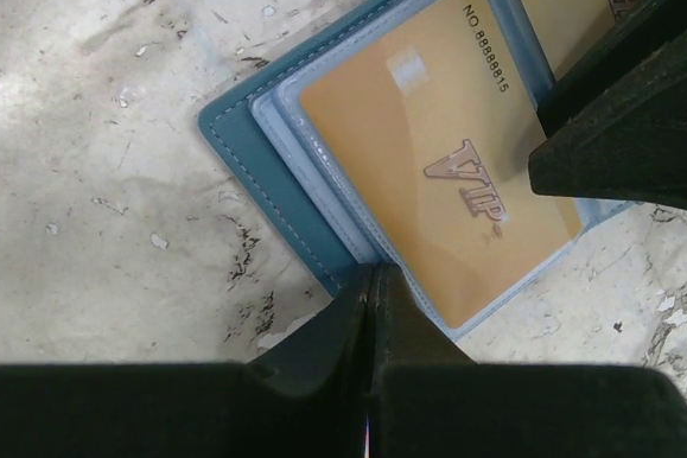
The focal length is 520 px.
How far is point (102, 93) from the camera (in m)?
0.119
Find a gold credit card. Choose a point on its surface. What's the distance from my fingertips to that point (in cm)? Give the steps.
Where the fingertips would meet: at (375, 274), depth: about 14.9 cm
Gold credit card: at (422, 114), depth: about 13.6 cm
Ahead = object depth - fingertip depth = 13.6 - 14.9 = -1.3 cm
Right of the fingertips: about 1.3 cm
Down from the fingertips: about -4.4 cm
Distance = sqrt(ahead^2 + right^2 + down^2) = sqrt((-1.3)^2 + 1.3^2 + (-4.4)^2) = 4.8 cm
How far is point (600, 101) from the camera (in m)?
0.116
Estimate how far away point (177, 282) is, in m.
0.136
